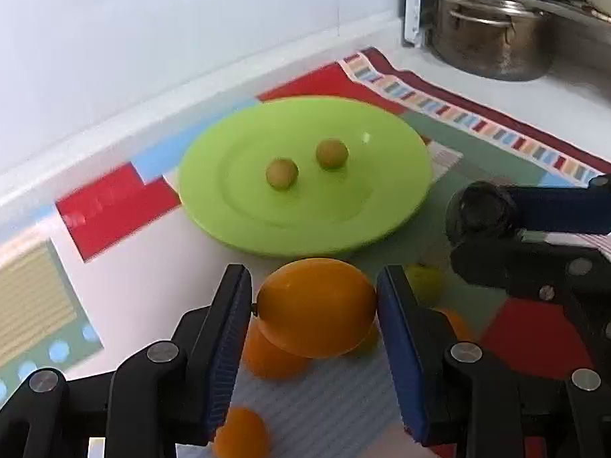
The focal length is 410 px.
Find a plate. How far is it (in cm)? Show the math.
Location: (386, 199)
Opposite edges: (177, 183), (432, 170)
Size in the image = sqrt((432 - 177)**2 + (183 - 170)**2) = 255 px
Actual size ~ 21.5 cm
Depth = focal length * actual size / size in the image = 410 * 21.5 / 255 = 34.6 cm
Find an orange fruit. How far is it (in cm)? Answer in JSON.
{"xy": [315, 306], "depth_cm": 11.3}
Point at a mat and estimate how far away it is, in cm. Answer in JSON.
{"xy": [18, 306], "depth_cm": 25.1}
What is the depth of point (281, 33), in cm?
46.1
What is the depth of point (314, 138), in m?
0.401
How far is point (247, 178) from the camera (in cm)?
35.8
